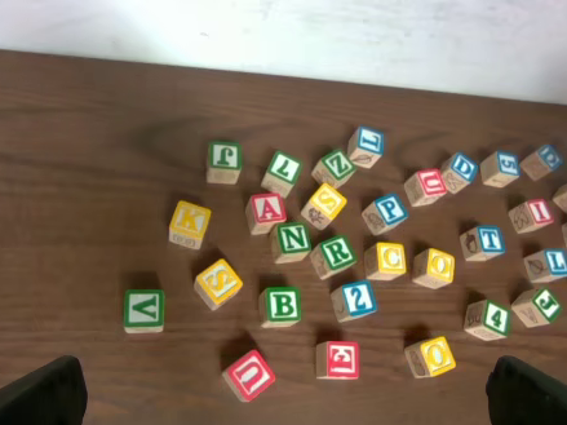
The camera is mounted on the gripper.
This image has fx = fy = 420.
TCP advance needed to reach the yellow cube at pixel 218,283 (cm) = 23.2
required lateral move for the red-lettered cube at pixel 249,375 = left
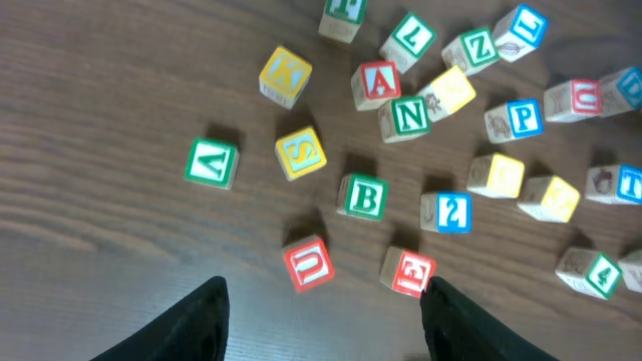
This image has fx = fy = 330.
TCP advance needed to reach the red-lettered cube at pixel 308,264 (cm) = 11.4
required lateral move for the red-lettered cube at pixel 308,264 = left
